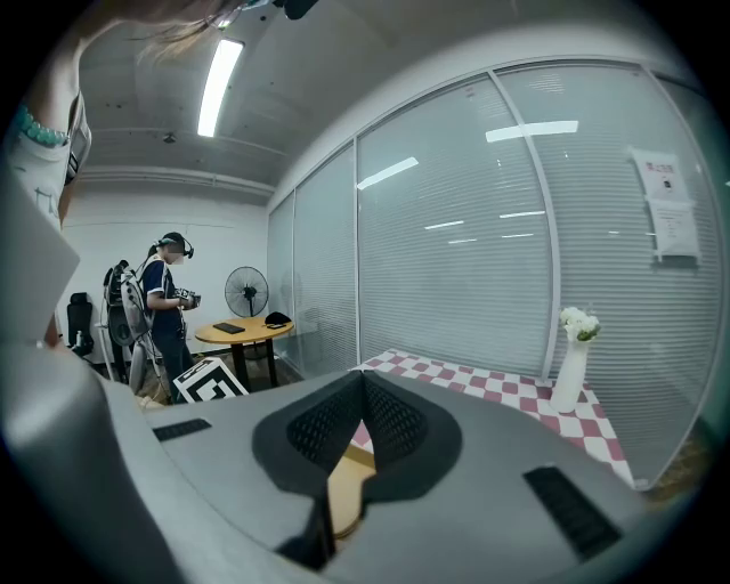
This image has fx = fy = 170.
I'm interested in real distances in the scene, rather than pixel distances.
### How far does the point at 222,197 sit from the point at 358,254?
9.2 ft.

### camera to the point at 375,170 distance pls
3.5 ft.

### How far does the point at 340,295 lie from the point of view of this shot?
4.4 ft.

